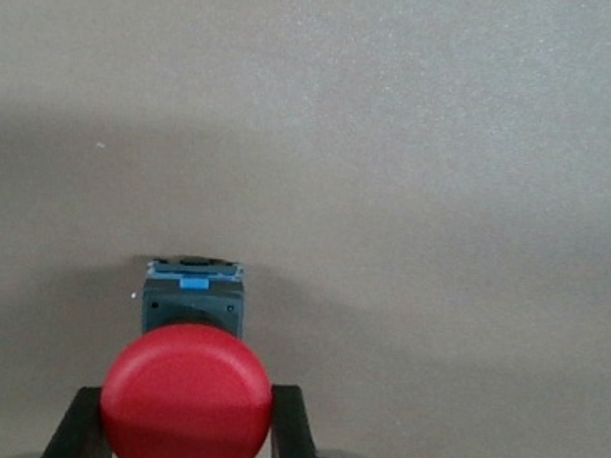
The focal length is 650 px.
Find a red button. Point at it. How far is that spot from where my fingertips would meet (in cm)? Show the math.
Where the fingertips would meet: at (189, 424), depth ≈ 16.4 cm
Red button: at (186, 398), depth ≈ 14.2 cm
Forward = object depth - fingertip depth = 14.2 - 16.4 = -2.2 cm
Right of the fingertips ≈ 0.1 cm
Down from the fingertips ≈ -1.4 cm
Distance = sqrt(forward^2 + right^2 + down^2) = sqrt((-2.2)^2 + 0.1^2 + (-1.4)^2) = 2.6 cm
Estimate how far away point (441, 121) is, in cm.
21.1
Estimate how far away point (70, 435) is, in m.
0.136
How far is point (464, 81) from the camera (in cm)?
21.0
